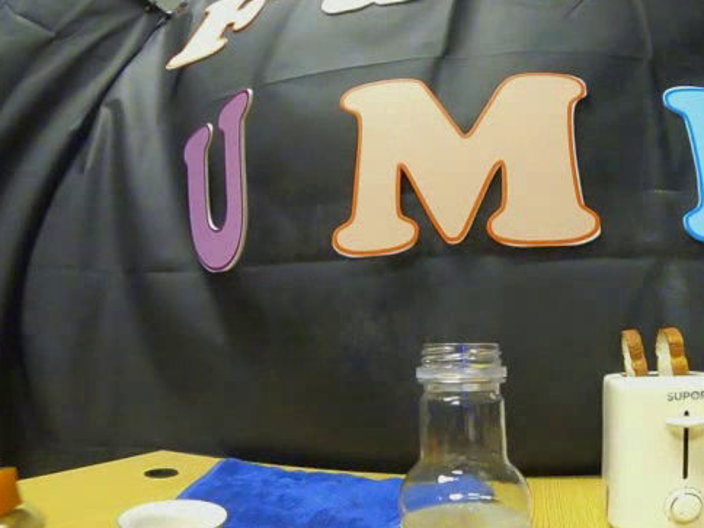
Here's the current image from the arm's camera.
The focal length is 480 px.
Between point column 489, row 112 and the toaster @ column 674, row 454, the one more in the foreground is the toaster @ column 674, row 454.
Measured in 3D, the distance from the toaster @ column 674, row 454 to point column 489, row 112 is 585 mm.
In the comparison between point column 579, row 294 and point column 394, row 112, the closer to the camera is point column 579, row 294.
In camera coordinates, point column 522, row 326 has a depth of 577 mm.
Point column 643, row 326 sits 513 mm from the camera.
Point column 579, row 294 lies at a distance from point column 394, row 112 of about 427 mm.
The distance of point column 643, row 326 from point column 453, row 140 is about 409 mm.
The estimated depth of point column 453, row 140 from the camera is 662 mm.
